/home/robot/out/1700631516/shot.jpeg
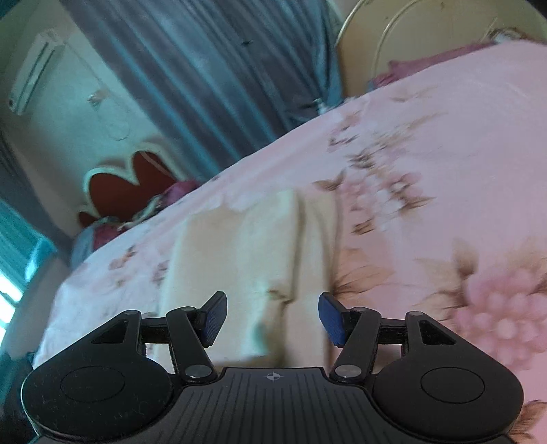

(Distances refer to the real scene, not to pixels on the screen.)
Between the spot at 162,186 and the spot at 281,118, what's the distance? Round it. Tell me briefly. About 1.0 m.
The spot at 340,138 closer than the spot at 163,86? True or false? true
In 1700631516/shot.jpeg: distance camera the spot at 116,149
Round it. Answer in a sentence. The camera is 1.7 m from the spot at 116,149.
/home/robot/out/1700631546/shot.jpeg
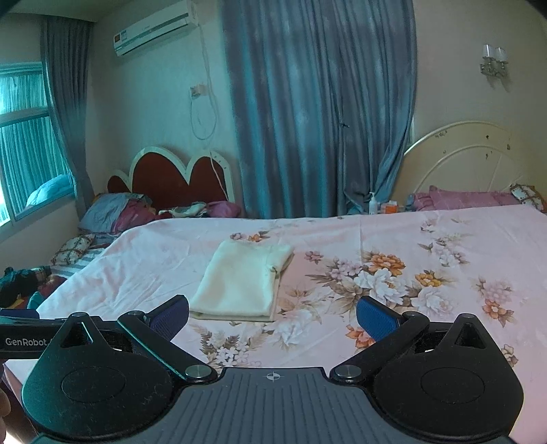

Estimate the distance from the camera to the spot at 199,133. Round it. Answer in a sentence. That's 1.9 m.
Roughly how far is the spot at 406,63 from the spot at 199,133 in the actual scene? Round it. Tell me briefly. roughly 1.7 m
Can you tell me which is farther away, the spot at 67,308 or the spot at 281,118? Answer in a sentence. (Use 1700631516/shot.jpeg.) The spot at 281,118 lies farther out.
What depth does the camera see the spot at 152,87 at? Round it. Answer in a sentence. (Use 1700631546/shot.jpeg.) The spot at 152,87 sits about 1.8 m away.
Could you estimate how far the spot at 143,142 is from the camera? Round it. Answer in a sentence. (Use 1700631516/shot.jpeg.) The depth is 1.6 m.
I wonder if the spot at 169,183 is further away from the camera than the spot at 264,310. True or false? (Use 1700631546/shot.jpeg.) true
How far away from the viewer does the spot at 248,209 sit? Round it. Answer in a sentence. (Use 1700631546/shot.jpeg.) It's roughly 2.1 m from the lens.
